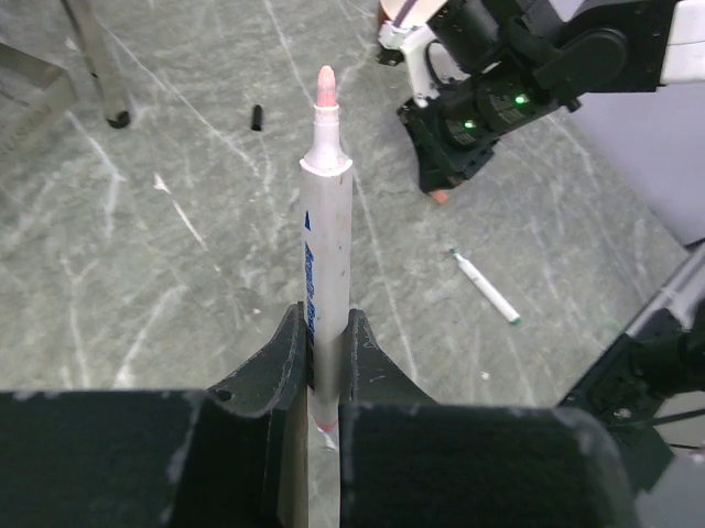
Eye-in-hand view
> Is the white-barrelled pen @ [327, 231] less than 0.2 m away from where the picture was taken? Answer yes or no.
yes
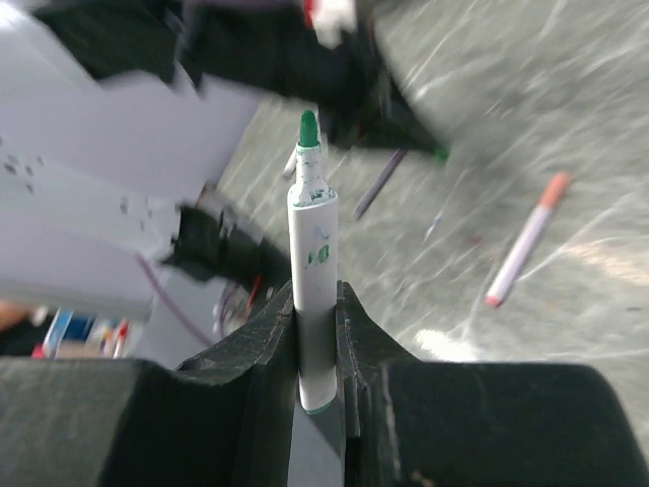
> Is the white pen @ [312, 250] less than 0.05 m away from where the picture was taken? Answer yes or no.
no
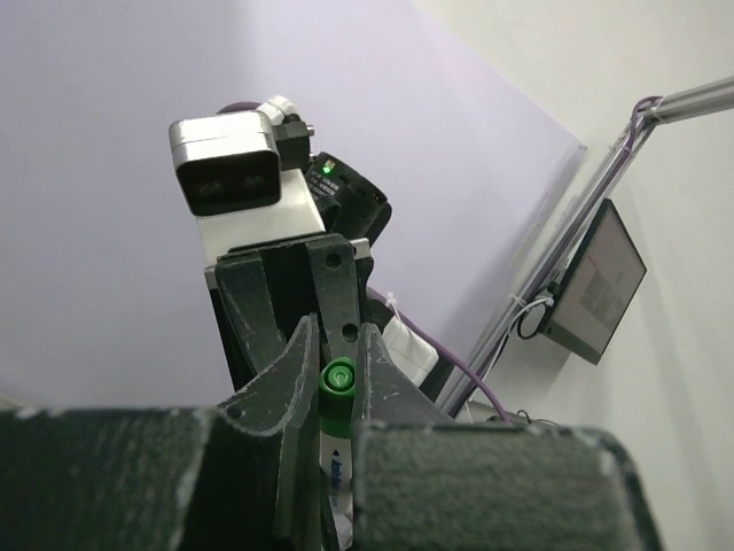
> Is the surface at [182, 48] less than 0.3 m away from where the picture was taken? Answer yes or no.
no
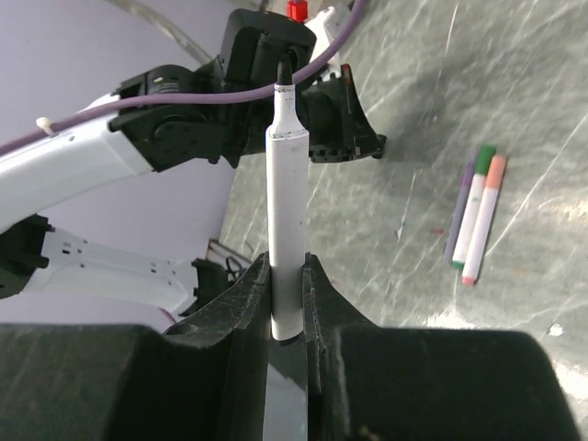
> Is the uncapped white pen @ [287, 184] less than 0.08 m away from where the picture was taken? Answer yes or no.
no
